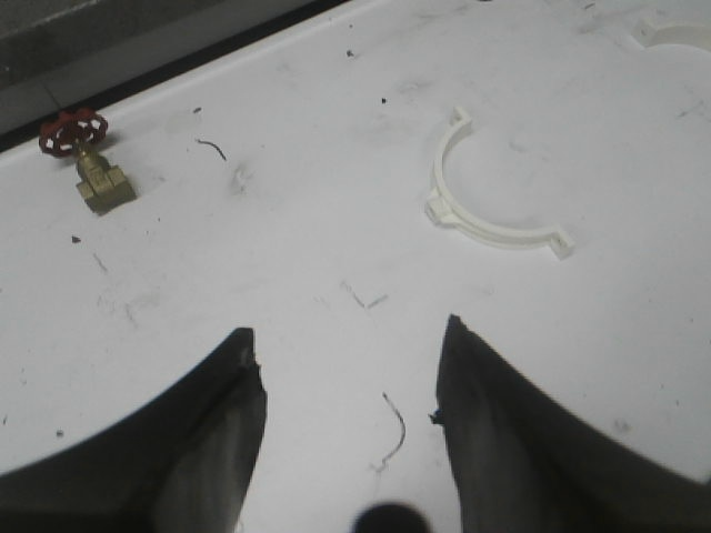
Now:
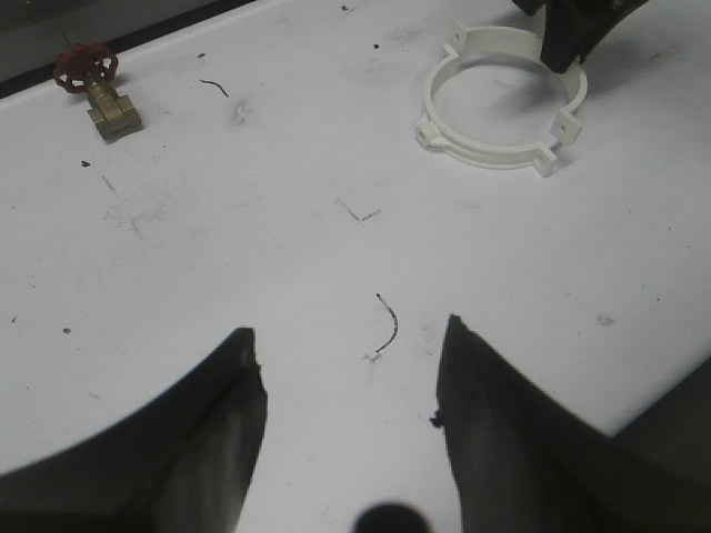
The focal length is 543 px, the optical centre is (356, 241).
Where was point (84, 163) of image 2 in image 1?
[75, 239]
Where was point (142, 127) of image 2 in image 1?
[135, 196]
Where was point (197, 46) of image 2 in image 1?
[192, 98]
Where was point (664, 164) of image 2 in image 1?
[687, 245]
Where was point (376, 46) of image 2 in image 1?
[383, 100]
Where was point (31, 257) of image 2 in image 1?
[21, 350]
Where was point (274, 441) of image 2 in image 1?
out of view
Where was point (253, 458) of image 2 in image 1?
on the gripper
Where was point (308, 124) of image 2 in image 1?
[311, 194]
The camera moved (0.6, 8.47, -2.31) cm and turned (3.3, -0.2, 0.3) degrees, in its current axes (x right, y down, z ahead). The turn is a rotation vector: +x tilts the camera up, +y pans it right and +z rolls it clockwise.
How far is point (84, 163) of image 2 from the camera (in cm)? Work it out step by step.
Same point in image 1: (75, 239)
Lens distortion: small
With the camera's turn undone = (75, 239) rotated by (-3.3, 0.2, -0.3) degrees = (77, 272)
Shift in y = 272 - 163 = 109 px
Pixels from centre = 272 - 241 = 31 px
Depth = (focal length × move down - pixels from centre × move ahead) / shift = (543 × 8.47 - 31 × (-2.31)) / 109 = (4599.21 - (-71.61)) / 109 = 4670.82 / 109 = 42.9 cm
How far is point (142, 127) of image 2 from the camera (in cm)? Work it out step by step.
Same point in image 1: (135, 196)
Lens distortion: small
With the camera's turn undone = (135, 196) rotated by (-3.3, 0.2, -0.3) degrees = (138, 229)
Shift in y = 229 - 127 = 102 px
Pixels from centre = 229 - 241 = -12 px
Depth = (focal length × move down - pixels from centre × move ahead) / shift = (543 × 8.47 - (-12) × (-2.31)) / 102 = (4599.21 - 27.72) / 102 = 4571.49 / 102 = 44.8 cm
